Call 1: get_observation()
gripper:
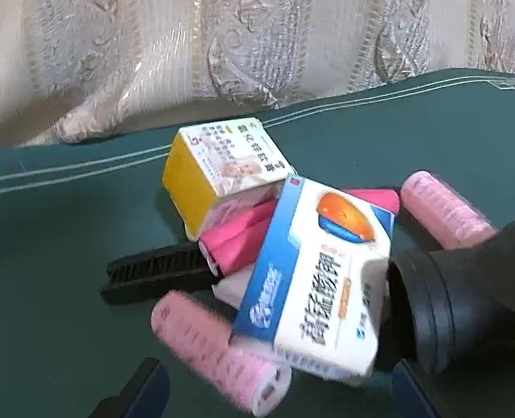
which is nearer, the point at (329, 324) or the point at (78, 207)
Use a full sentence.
When the point at (329, 324) and the point at (78, 207) are compared by distance to the camera, the closer is the point at (329, 324).
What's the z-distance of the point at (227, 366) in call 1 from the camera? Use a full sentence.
Seen from the camera, the point at (227, 366) in call 1 lies at a depth of 0.125 metres.
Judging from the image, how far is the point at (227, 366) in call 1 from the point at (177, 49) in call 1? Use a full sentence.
The estimated distance from the point at (177, 49) in call 1 to the point at (227, 366) in call 1 is 0.270 metres.
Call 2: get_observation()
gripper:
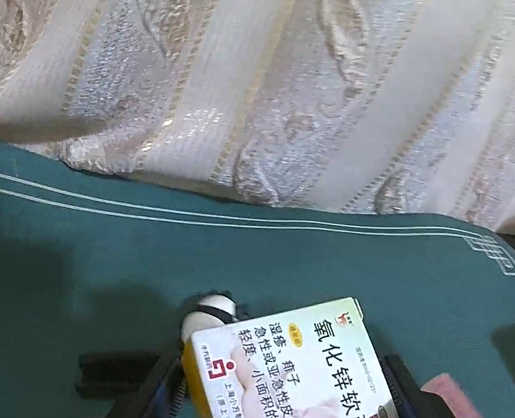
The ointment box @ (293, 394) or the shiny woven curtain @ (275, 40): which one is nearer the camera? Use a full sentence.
Comparing the ointment box @ (293, 394) with the shiny woven curtain @ (275, 40), the nearer to the camera is the ointment box.
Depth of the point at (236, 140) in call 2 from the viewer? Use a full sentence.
The image puts the point at (236, 140) in call 2 at a depth of 0.301 metres.
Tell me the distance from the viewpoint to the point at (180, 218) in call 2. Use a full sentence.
The range from the camera to the point at (180, 218) in call 2 is 0.348 metres.
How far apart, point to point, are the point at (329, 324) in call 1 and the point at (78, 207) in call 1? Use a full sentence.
As the crow flies, the point at (329, 324) in call 1 to the point at (78, 207) in call 1 is 0.270 metres.
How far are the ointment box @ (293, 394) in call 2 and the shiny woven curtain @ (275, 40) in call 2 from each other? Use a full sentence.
The direct distance between the ointment box @ (293, 394) in call 2 and the shiny woven curtain @ (275, 40) in call 2 works out to 0.270 metres.
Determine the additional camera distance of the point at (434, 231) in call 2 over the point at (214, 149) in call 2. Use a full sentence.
The point at (434, 231) in call 2 is more remote from the camera than the point at (214, 149) in call 2 by 0.091 metres.
